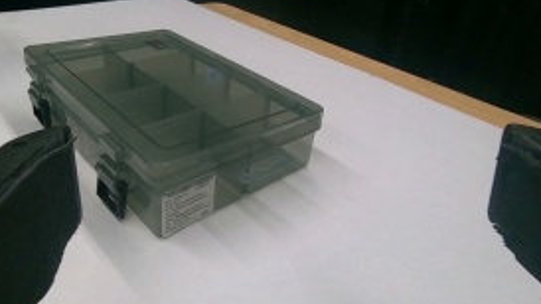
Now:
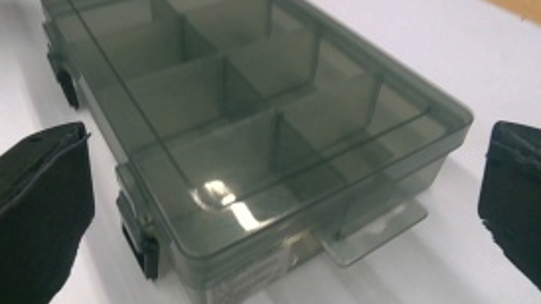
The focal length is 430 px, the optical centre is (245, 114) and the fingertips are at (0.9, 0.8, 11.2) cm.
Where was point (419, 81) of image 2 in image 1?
[288, 92]
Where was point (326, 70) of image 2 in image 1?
[234, 92]
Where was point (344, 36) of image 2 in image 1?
[244, 73]
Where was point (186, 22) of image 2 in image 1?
[134, 67]
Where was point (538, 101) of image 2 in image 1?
[379, 120]
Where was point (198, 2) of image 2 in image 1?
[142, 56]
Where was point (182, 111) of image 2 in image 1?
[138, 113]
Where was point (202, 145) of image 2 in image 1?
[158, 125]
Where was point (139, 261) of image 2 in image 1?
[112, 210]
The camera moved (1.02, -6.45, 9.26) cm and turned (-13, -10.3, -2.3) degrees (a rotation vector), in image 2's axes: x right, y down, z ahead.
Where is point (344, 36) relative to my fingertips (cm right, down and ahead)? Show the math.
Same point in image 1: (244, 73)
Lens distortion: small
Corrected for the turn = (244, 73) rotated by (13, 10.3, 2.3) degrees = (328, -30)
Parallax in y = -30 − 36 = -66 px
Pixels from centre = -30 − 114 = -144 px
Depth = (focal length × move down − pixels from centre × move ahead) ÷ parallax = (430 × (-6.45) − (-144) × 9.26) ÷ (-66) = (-2773.5 − (-1333.44)) ÷ (-66) = -1440.06 ÷ (-66) = 21.8 cm
Right of the camera = (x − centre x) × depth ÷ focal length = (344 − 245) × 21.8 ÷ 430 = 5.0 cm
Down from the camera = (y − centre y) × depth ÷ focal length = (36 − 114) × 21.8 ÷ 430 = -4.0 cm
From the fingertips = (right, down, depth) − fingertips = (5.0, -4.0, 21.8) − (0.9, 0.8, 11.2) = (4.1, -4.8, 10.6) cm
Between the fingers? no
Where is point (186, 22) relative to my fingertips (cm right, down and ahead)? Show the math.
Same point in image 1: (134, 67)
Lens distortion: small
Corrected for the turn = (134, 67) rotated by (13, 10.3, 2.3) degrees = (214, -36)
Parallax in y = -36 − 22 = -58 px
Pixels from centre = -36 − 114 = -150 px
Depth = (focal length × move down − pixels from centre × move ahead) ÷ parallax = (430 × (-6.45) − (-150) × 9.26) ÷ (-58) = (-2773.5 − (-1389)) ÷ (-58) = -1384.5 ÷ (-58) = 23.9 cm
Right of the camera = (x − centre x) × depth ÷ focal length = (186 − 245) × 23.9 ÷ 430 = -3.3 cm
Down from the camera = (y − centre y) × depth ÷ focal length = (22 − 114) × 23.9 ÷ 430 = -5.1 cm
From the fingertips = (right, down, depth) − fingertips = (-3.3, -5.1, 23.9) − (0.9, 0.8, 11.2) = (-4.2, -5.9, 12.7) cm
Between the fingers? no
